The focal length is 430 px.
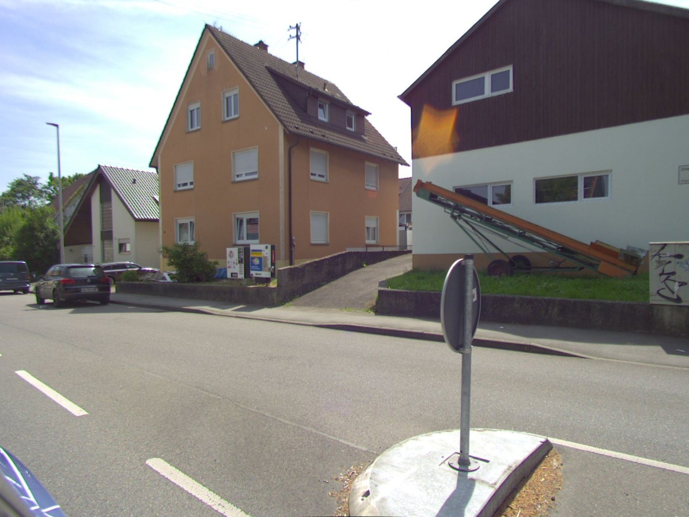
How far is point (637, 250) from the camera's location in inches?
379

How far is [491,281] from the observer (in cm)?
1012

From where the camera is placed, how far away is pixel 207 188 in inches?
835

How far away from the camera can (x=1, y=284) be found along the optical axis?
25.6 meters

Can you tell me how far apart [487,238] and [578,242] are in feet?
8.37

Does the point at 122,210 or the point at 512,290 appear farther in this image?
the point at 122,210

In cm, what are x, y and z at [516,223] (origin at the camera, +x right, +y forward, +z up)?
(443, 1091, 87)

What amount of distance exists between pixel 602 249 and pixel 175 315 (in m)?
11.8

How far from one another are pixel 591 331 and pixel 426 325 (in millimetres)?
2957

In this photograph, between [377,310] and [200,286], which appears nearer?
[377,310]

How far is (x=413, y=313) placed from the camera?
10.1m

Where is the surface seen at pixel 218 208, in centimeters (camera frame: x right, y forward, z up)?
(-598, 2073, 234)

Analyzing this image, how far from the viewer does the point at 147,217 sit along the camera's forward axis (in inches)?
1153

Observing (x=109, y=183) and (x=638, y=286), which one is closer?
(x=638, y=286)

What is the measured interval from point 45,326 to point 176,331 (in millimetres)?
4118

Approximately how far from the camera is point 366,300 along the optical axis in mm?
12441

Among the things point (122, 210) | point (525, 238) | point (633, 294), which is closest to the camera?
point (633, 294)

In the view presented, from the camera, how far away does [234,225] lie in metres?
20.2

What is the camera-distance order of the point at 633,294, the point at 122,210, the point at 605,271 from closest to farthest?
the point at 633,294
the point at 605,271
the point at 122,210

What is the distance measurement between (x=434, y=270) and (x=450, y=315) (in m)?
3.77

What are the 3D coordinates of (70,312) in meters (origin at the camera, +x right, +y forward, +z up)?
(-9.38, 15.00, -1.79)

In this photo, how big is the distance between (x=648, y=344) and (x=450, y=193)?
21.4 feet

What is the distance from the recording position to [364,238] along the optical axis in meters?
22.5
